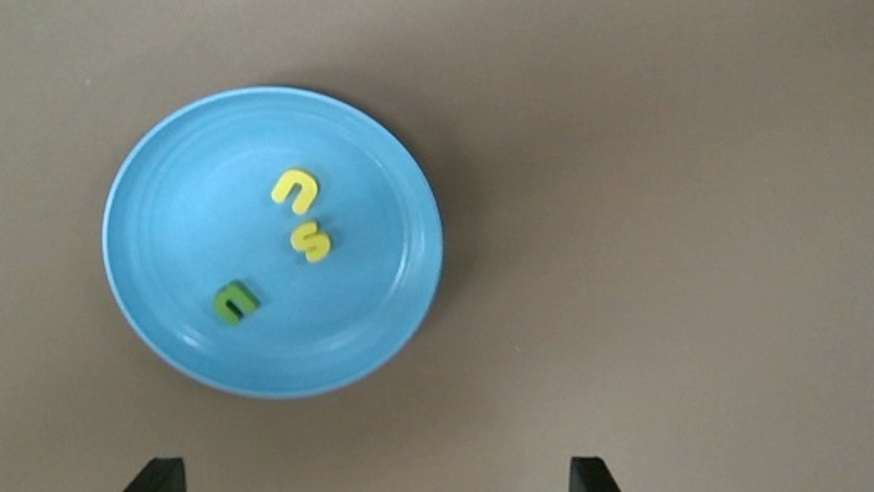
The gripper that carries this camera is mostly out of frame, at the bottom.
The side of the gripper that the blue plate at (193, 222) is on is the left.
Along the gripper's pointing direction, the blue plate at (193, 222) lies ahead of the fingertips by 23 centimeters.
